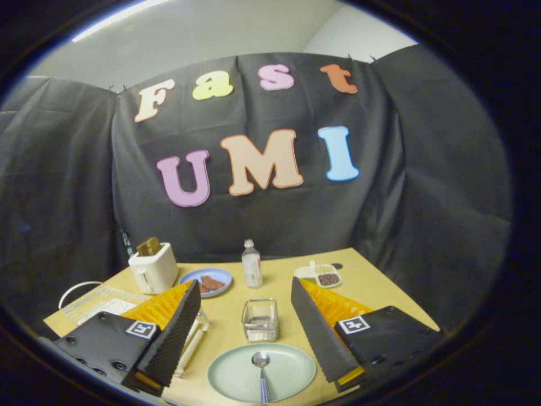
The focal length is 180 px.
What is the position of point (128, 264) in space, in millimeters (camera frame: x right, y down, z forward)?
(-937, 469, 899)

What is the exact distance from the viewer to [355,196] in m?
0.881

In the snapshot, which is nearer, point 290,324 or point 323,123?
point 290,324

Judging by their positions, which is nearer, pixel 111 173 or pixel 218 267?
pixel 218 267

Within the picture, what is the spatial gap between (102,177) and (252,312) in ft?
4.046

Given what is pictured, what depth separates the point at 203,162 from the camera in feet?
2.892

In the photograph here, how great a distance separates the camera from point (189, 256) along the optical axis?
3.096ft

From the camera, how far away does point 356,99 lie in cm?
86.1

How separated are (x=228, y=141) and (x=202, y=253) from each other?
2.312ft

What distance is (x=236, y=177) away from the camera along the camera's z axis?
0.891 m

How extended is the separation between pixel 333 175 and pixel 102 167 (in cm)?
140.9

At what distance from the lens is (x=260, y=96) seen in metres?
0.858

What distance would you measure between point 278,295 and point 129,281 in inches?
27.02

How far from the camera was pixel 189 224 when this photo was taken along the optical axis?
916 mm

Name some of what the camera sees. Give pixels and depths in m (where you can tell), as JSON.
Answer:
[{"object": "pale green plate", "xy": [288, 374]}, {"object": "counter", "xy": [378, 291], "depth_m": 0.439}, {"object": "blue plate", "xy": [211, 272], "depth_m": 0.687}, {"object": "spoon", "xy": [261, 362]}, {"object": "wire basket", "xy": [260, 319]}, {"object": "dish rack", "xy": [100, 301]}]

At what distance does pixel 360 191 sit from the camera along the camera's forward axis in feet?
2.875

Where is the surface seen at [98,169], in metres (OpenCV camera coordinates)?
(-1.090, -0.273, 0.787)

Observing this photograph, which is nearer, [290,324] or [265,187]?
[290,324]
